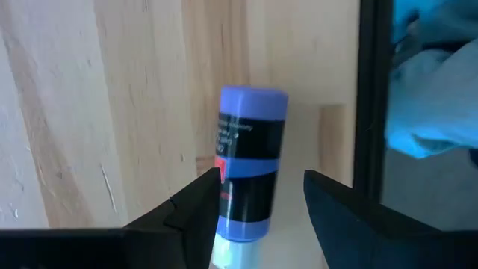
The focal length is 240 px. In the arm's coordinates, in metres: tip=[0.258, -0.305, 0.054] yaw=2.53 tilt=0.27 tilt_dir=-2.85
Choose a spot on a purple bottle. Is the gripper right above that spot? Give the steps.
Purple bottle: pixel (248, 164)
Going straight down, the gripper lands at: (260, 175)
Offset right in the image ≈ -0.006 m
Offset up in the image ≈ 0.005 m
Image right, in the arm's axes = (cos(yaw), sin(yaw)) = (cos(2.53), sin(2.53)) = (-0.819, 0.574)
Image up, in the arm's axes = (-sin(yaw), cos(yaw)) = (-0.574, -0.819)
Move = offset right × image right + offset up × image up = -0.006 × (-0.819, 0.574) + 0.005 × (-0.574, -0.819) = (0.002, -0.008) m
Goal = tip + move = (0.258, -0.305) + (0.002, -0.008) = (0.260, -0.313) m
Length of the move = √(0.002² + (-0.008)²) = 0.008 m
Lined up (within 0.02 m)? 0.008 < 0.02, so yes
